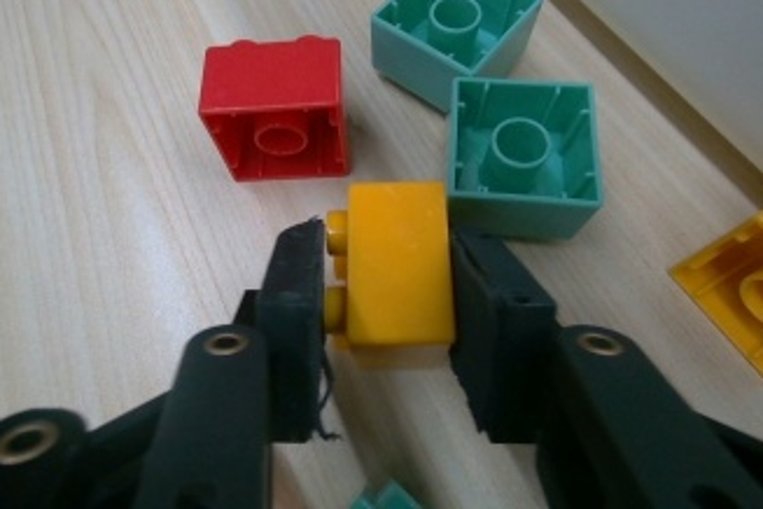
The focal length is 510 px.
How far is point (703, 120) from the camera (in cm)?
13.5
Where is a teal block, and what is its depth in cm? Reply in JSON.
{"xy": [451, 26], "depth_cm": 13.6}
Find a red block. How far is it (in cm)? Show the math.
Position in the image: (269, 92)
Endpoints: (201, 114), (341, 104)
Size in the image = sqrt((341 - 201)^2 + (114 - 104)^2) = 140 px
Actual size: about 3.1 cm
Depth = focal length * actual size / size in the image = 510 * 3.1 / 140 = 11.3 cm
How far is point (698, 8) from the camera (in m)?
0.11
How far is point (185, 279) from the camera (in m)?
0.13
